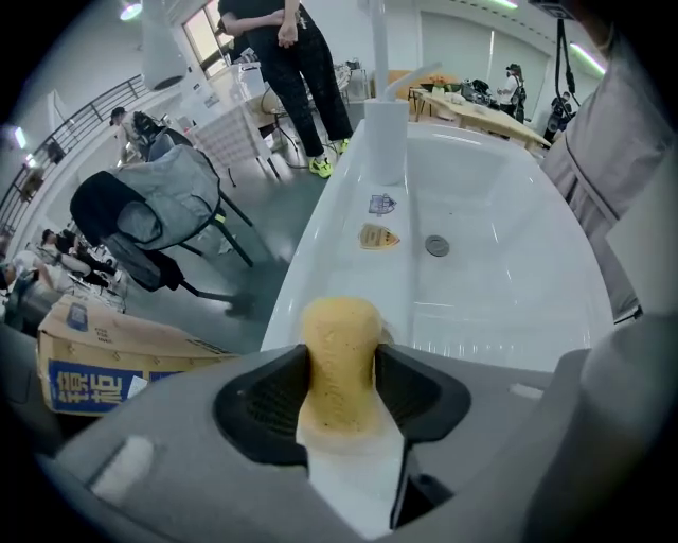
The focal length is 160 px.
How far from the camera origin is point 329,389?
81mm

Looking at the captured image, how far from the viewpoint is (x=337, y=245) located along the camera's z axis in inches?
7.06

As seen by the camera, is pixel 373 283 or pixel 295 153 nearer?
pixel 373 283

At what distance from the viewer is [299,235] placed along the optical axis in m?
0.889

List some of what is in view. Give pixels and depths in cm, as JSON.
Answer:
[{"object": "soap", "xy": [339, 355], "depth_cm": 8.2}]

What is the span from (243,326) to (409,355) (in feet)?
2.800

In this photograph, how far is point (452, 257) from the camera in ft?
1.054

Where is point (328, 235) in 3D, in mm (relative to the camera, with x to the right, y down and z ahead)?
(-14, -34, 169)

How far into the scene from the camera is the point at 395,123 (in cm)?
15.1

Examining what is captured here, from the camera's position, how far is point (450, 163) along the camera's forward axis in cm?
31.7

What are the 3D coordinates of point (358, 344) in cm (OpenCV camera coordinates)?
(0.9, 4.2, 8.3)

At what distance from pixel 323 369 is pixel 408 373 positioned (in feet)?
0.154

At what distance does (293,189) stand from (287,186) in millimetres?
91

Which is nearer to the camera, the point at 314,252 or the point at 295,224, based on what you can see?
the point at 314,252

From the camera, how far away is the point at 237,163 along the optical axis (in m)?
1.073

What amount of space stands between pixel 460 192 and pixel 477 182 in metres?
0.055

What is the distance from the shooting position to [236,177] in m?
1.402

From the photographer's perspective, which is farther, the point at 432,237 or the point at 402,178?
the point at 432,237
